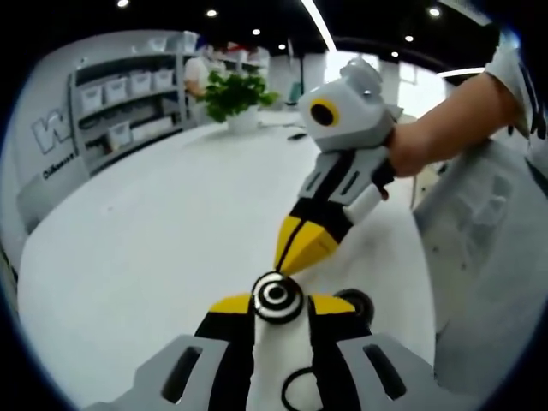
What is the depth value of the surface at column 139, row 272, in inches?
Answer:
6.5 inches
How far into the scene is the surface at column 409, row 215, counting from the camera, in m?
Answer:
0.249 meters
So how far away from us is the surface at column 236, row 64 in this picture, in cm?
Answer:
253.7 centimeters
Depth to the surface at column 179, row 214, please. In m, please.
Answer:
0.266 meters
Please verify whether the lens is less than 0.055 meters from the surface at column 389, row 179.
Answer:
no
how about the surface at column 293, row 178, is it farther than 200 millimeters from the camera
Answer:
yes
